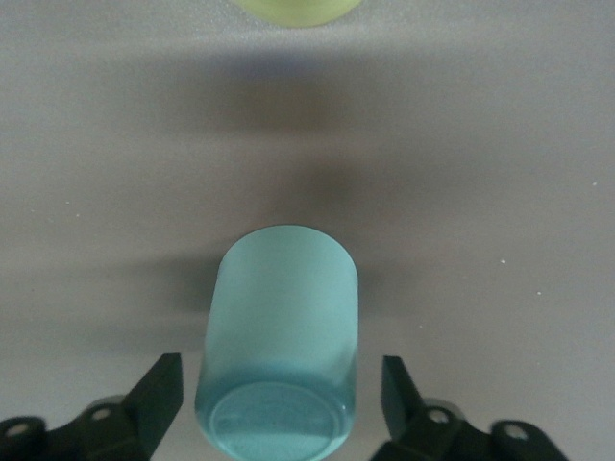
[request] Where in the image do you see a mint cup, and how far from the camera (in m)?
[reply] (280, 351), 0.121 m
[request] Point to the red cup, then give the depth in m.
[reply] I don't see any red cup in this image.
